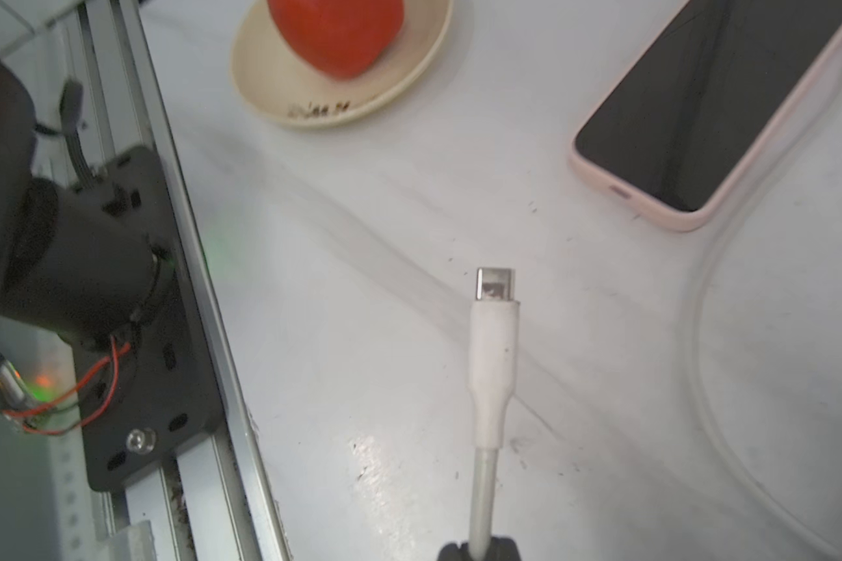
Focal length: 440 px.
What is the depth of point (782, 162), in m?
0.203
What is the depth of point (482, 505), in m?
0.088
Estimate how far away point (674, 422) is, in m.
0.177
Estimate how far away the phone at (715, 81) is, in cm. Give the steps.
True span ≈ 7.4 cm
Endpoints: (656, 37), (775, 126)
Span in pixels = √((775 − 656)² + (126 − 37)²) = 149 px
Distance from the camera = focal length × true span ÷ span in pixels = 440 × 7.4 ÷ 149 = 21.9 cm
